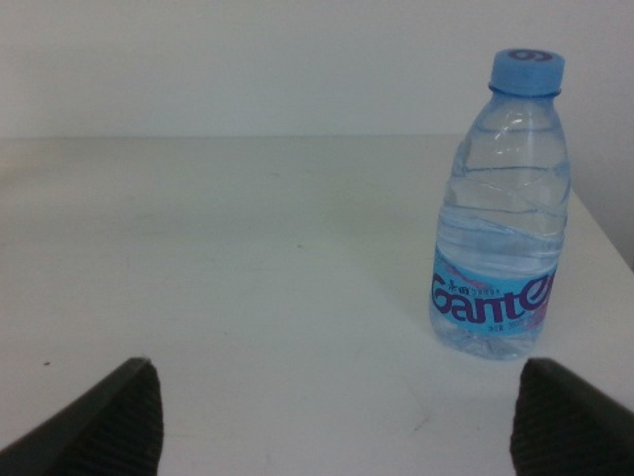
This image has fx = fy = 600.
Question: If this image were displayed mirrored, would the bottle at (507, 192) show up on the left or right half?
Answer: Left

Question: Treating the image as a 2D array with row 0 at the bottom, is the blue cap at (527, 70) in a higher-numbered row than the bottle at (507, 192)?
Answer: Yes

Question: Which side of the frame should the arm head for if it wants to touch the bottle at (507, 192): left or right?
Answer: Right

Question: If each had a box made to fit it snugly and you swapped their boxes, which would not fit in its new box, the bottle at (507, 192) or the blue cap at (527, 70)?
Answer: The bottle

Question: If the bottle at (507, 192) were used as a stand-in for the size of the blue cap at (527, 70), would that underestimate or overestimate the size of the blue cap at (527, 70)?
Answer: Overestimate

